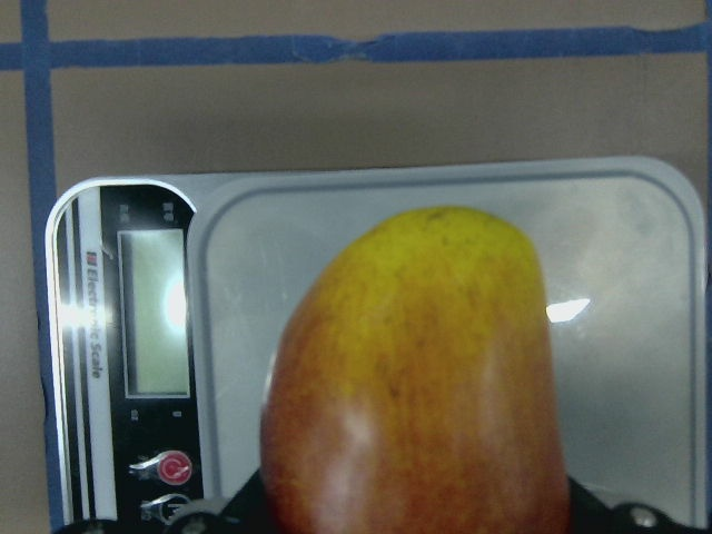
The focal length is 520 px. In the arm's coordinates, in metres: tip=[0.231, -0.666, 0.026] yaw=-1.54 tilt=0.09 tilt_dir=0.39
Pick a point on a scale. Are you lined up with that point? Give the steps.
Scale: pixel (179, 275)
Where the gripper would land: (396, 423)
Offset right in the image: about -0.068 m
Offset up in the image: about 0.056 m
Image right, in the arm's axes = (cos(yaw), sin(yaw)) = (cos(-1.54), sin(-1.54)) = (0.031, -1.000)
Image up, in the arm's axes = (-sin(yaw), cos(yaw)) = (1.000, 0.031)
Move = offset right * image right + offset up * image up = -0.068 * (0.031, -1.000) + 0.056 * (1.000, 0.031) = (0.054, 0.070) m
New position = tip + move = (0.231, -0.666) + (0.054, 0.070) = (0.285, -0.596) m
Distance to move = sqrt(0.054^2 + 0.070^2) = 0.088 m
Lined up (within 0.02 m)? 0.088 >= 0.02, so no
